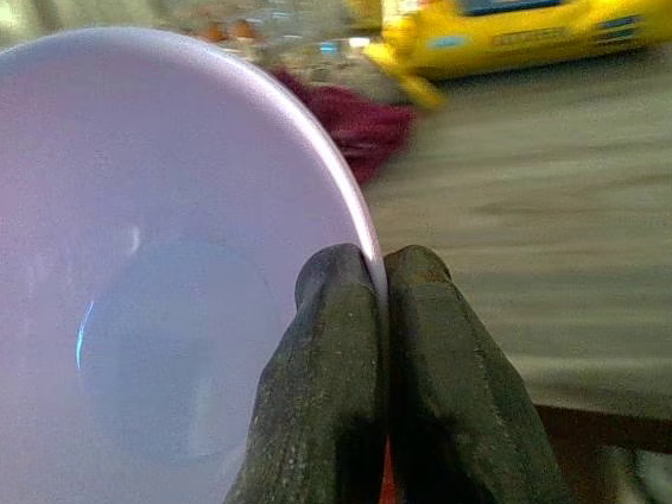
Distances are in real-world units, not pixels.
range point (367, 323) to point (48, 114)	10.7 cm
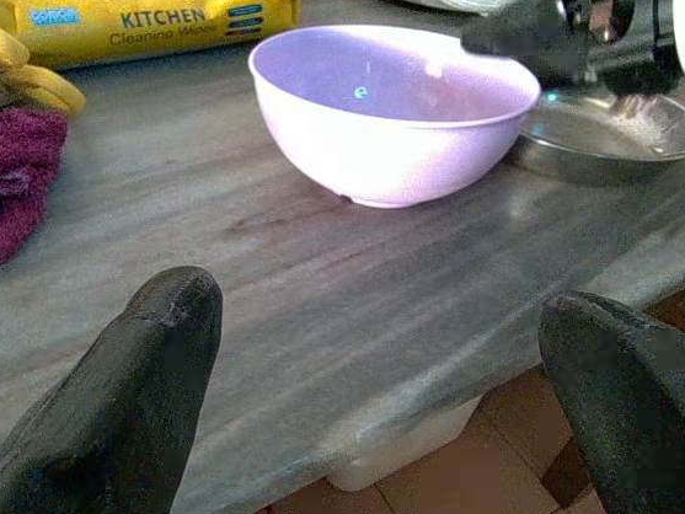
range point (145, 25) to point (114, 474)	37.8 cm
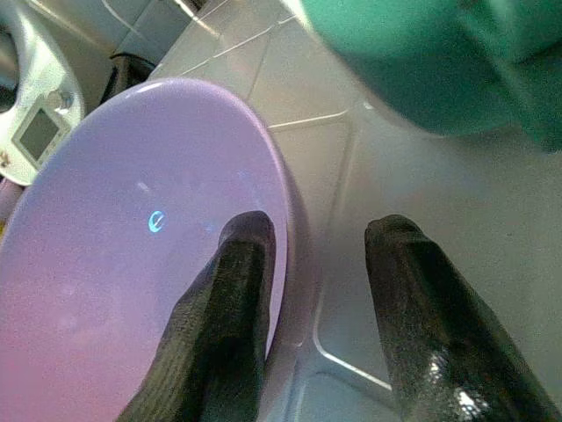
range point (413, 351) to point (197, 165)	12.4 cm
